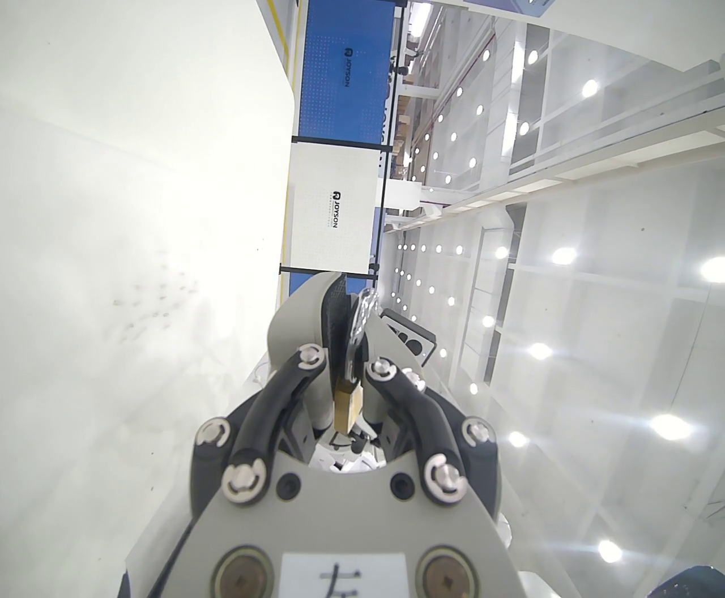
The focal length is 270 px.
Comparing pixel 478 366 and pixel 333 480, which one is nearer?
pixel 333 480

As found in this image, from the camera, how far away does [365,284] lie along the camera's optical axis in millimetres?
3220

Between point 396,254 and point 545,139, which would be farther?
point 396,254

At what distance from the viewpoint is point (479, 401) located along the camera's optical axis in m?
5.400

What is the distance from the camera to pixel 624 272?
10.299 feet

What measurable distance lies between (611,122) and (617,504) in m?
4.772

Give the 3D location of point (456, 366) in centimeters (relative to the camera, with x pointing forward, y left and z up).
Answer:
(615.2, -237.0, -151.9)

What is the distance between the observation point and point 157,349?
0.786 feet

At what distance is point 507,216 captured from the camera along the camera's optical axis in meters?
4.981

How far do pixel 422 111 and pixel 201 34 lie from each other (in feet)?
25.837

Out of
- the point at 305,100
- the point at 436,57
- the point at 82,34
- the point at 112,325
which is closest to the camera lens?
the point at 82,34

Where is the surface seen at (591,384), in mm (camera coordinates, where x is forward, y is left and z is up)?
(3451, -3196, -1133)

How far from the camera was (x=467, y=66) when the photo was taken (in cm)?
528.3

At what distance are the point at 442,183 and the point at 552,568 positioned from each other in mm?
7454

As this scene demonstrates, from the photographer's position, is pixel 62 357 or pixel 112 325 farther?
pixel 112 325

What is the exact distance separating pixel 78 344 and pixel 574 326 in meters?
4.868

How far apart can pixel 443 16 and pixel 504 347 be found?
7.067 meters

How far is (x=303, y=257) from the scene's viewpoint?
3140mm

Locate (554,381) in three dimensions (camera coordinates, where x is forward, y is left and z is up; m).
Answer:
(3.938, -3.033, -1.236)

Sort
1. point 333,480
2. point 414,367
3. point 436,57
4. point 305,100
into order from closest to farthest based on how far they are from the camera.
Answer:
point 333,480 < point 414,367 < point 305,100 < point 436,57

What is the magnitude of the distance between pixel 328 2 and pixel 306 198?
1.970 meters

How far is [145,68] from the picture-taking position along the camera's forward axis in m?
0.173

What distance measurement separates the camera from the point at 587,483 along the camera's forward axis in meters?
3.390
